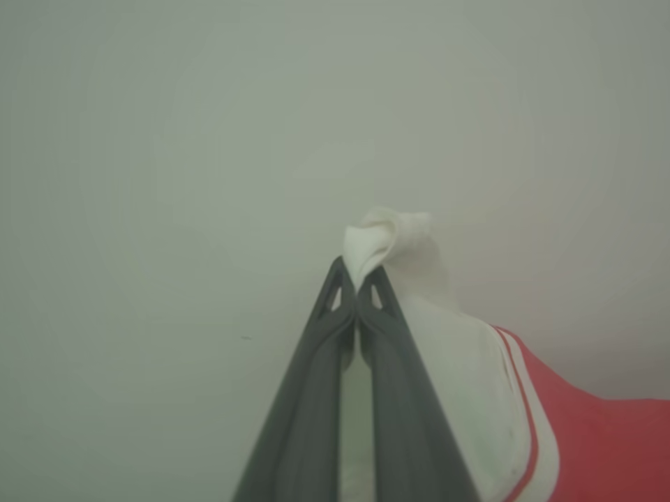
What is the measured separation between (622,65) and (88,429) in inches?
21.61

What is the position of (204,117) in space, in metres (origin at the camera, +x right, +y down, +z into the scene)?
(-0.091, -0.094, 0.246)

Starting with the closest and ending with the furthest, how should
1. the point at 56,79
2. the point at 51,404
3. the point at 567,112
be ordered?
the point at 567,112
the point at 56,79
the point at 51,404

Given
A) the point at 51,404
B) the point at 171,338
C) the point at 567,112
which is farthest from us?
the point at 51,404

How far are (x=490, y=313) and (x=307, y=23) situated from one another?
25.2 centimetres

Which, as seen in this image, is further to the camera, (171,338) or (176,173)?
(171,338)

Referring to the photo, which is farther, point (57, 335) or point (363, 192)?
point (57, 335)

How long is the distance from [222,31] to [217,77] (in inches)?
1.14

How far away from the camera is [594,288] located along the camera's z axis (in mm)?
255

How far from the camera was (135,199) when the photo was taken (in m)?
0.269

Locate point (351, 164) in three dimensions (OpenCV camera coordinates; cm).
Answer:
(1.2, -6.3, 24.6)

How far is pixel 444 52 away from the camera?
0.712 ft

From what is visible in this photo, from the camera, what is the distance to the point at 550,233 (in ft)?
0.807

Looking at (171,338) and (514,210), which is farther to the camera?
(171,338)

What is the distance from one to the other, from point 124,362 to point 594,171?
0.416m

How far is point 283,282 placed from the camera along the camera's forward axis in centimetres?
27.8

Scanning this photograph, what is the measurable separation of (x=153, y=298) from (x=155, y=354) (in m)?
0.054

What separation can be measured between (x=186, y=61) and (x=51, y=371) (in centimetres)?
30.0

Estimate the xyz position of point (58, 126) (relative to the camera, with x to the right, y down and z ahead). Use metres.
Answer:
(-0.198, -0.090, 0.257)

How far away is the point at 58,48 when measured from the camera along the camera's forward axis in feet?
0.789

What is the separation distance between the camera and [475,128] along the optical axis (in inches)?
9.04

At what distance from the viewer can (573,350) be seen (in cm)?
27.3

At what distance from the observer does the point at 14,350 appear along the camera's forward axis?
0.328 m
